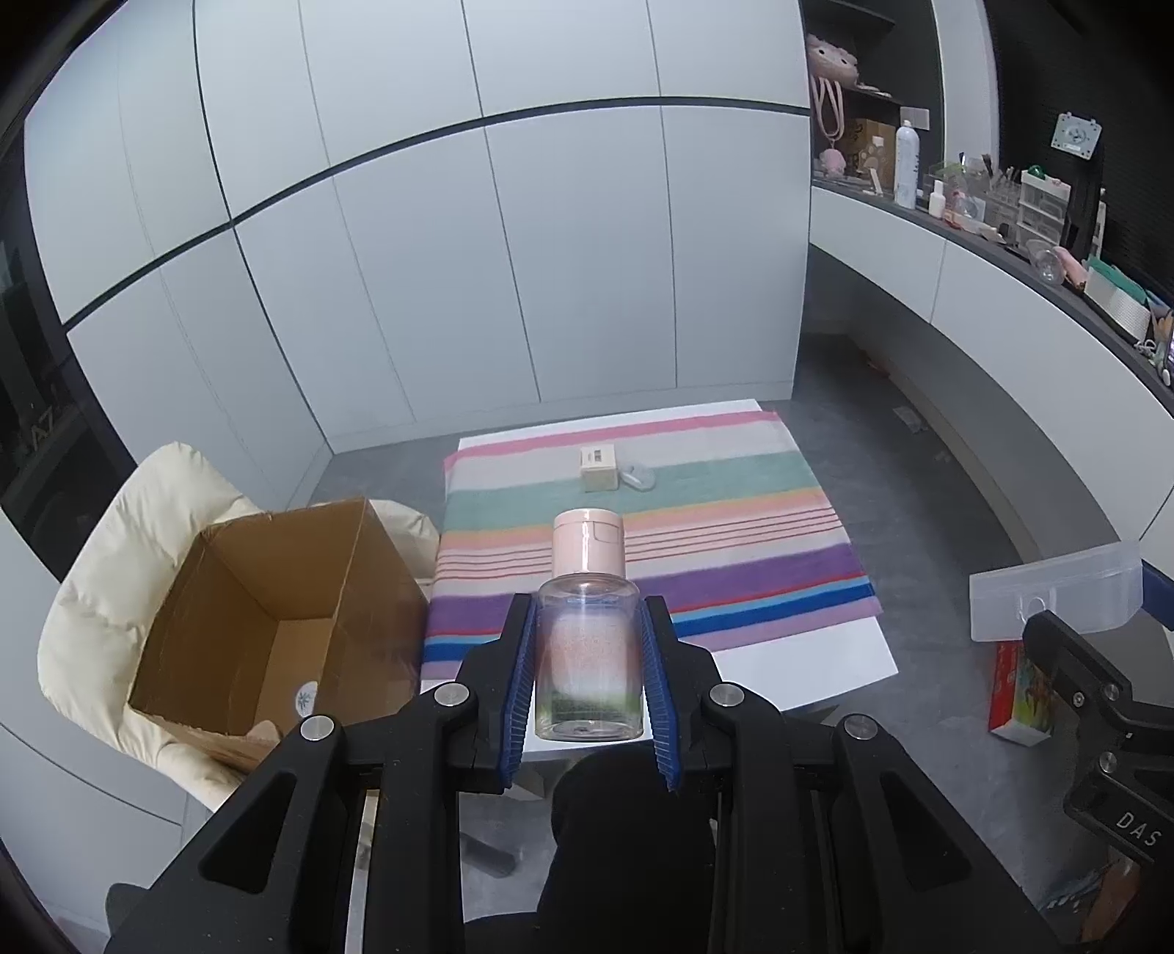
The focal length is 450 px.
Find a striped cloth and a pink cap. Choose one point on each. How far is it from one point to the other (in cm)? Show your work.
Striped cloth: pixel (735, 534), depth ≈ 57.5 cm
Pink cap: pixel (588, 538), depth ≈ 11.9 cm
Gap in the image plane ≈ 20.3 cm
Depth gap = 57.5 − 11.9 = 45.6 cm
Total distance = √(gap in the image plane² + depth gap²) = √(20.3² + 45.6²) = 49.9 cm
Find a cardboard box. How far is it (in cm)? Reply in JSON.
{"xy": [295, 614], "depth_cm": 58.1}
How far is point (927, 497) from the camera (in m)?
1.120
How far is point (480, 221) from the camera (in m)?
1.087
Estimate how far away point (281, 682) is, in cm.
51.2
